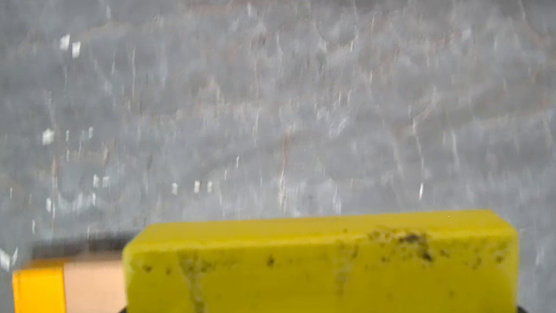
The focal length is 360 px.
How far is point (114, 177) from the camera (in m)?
0.22
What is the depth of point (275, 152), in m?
0.22
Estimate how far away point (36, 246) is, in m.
0.22
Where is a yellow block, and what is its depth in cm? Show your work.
Position in the image: (321, 290)
Edge pixels: (128, 302), (517, 285)
Size in pixels = √((517 − 128)² + (302 − 285)²) = 389 px
Physical size ≈ 7.4 cm
Depth = focal length × physical size / size in pixels = 360 × 7.4 / 389 = 6.8 cm
